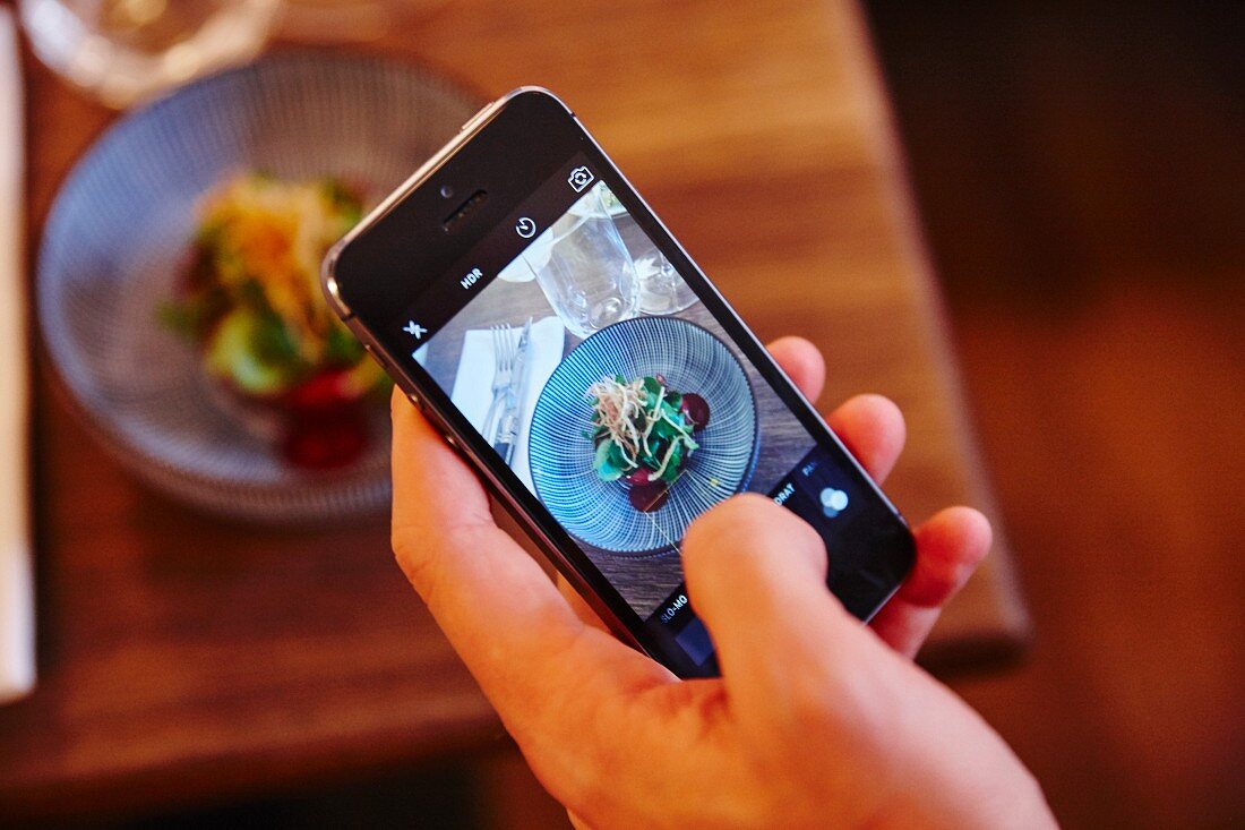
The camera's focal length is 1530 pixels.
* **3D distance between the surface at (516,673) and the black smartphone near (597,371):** 6 centimetres
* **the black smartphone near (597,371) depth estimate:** 29 centimetres
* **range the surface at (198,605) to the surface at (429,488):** 10 centimetres
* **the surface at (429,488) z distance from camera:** 28 centimetres
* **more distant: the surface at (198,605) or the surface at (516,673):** the surface at (198,605)
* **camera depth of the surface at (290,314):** 36 centimetres
